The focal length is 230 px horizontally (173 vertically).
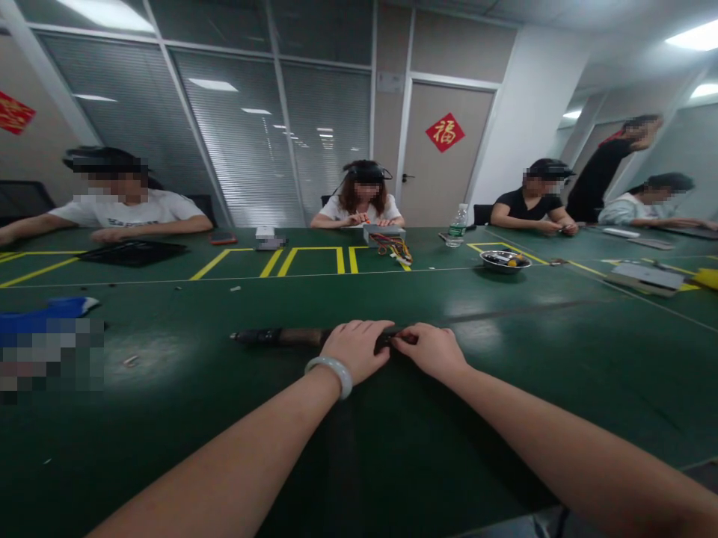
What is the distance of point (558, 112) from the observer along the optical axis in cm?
219.7

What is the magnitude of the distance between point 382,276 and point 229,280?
42.9cm

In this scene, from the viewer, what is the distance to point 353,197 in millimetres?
1179

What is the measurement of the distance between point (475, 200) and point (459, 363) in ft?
10.15

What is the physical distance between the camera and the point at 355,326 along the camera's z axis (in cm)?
38.4

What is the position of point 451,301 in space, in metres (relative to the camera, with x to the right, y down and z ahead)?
(0.239, 0.110, 0.567)

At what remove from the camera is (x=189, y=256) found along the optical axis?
0.87 m

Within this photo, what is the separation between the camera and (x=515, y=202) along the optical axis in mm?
1338

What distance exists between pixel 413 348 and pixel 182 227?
1121 millimetres

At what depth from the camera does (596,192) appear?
197.0 centimetres

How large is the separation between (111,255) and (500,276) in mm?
1270

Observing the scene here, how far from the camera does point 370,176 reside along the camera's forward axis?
3.618 ft

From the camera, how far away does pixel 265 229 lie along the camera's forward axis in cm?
108.7

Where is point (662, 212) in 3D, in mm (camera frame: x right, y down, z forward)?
(2374, -588, 1508)

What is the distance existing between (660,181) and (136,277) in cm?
300.0

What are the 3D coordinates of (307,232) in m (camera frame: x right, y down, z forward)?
(-0.231, -0.231, 1.128)

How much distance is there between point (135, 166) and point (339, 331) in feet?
4.81

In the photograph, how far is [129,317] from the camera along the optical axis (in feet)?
1.76

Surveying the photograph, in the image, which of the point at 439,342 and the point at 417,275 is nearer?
the point at 439,342
